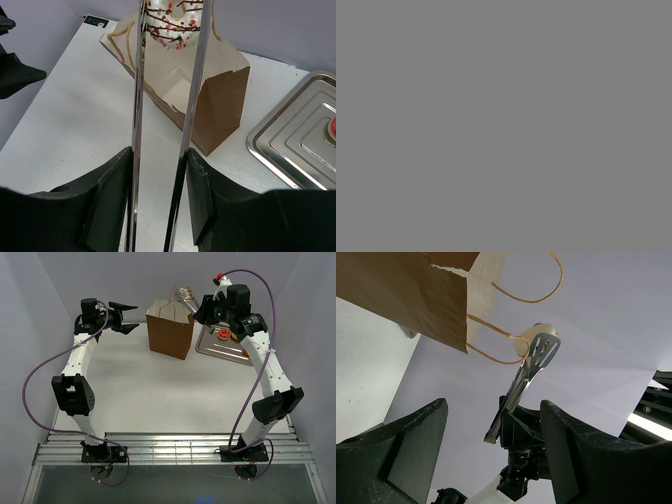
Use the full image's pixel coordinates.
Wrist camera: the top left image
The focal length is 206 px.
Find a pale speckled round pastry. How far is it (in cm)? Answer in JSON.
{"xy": [171, 24], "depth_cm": 13.3}
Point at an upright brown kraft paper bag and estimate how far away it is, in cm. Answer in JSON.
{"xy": [220, 105], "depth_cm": 33.3}
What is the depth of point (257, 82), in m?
0.516
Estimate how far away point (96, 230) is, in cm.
7.3
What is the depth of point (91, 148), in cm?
59.8
